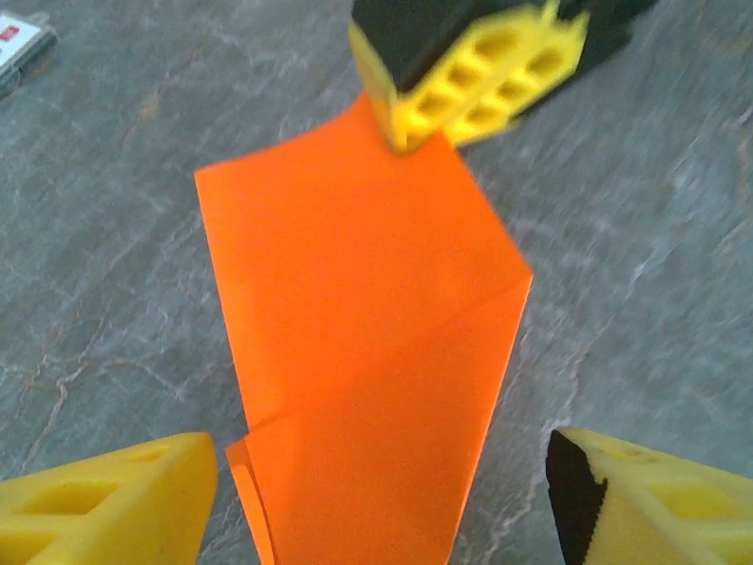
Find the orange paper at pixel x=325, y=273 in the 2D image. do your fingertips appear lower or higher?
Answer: Lower.
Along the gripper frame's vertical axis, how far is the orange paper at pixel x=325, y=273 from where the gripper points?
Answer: Up: 1.0 cm.
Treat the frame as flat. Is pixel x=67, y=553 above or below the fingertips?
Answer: Below.
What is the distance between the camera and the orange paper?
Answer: About 15.0 cm.
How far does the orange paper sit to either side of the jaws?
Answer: Left: 1.7 cm.
